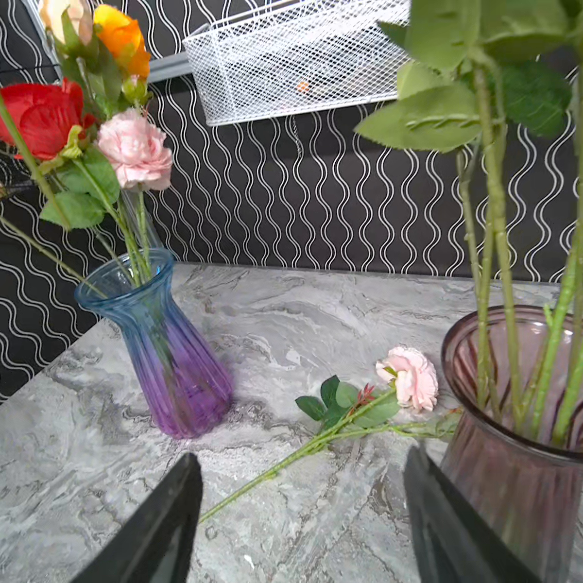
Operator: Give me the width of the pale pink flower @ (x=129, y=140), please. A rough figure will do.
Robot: 6 centimetres.
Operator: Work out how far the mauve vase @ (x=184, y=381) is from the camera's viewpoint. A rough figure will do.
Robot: 39 centimetres.
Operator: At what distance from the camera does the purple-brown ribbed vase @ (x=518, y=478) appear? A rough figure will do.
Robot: 18 centimetres.
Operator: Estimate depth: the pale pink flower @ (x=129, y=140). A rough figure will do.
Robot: 30 centimetres.
